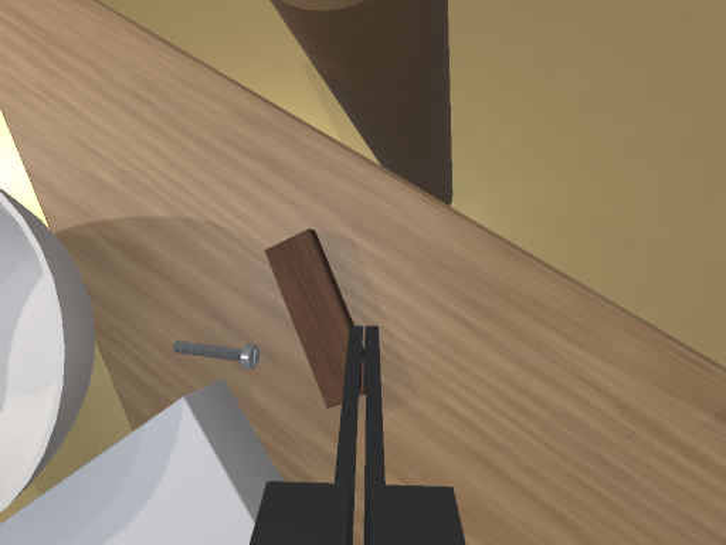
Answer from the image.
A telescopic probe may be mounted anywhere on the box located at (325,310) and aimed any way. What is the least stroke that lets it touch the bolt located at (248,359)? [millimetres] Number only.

23

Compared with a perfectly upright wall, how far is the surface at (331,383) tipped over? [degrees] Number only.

90

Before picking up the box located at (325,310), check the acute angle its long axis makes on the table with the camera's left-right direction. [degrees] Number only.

67

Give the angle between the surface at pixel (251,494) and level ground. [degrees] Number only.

90

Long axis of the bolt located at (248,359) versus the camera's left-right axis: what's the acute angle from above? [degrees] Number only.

4

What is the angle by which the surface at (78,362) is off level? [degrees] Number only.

65

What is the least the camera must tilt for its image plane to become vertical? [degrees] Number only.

77

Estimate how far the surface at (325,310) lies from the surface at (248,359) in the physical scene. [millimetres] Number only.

43

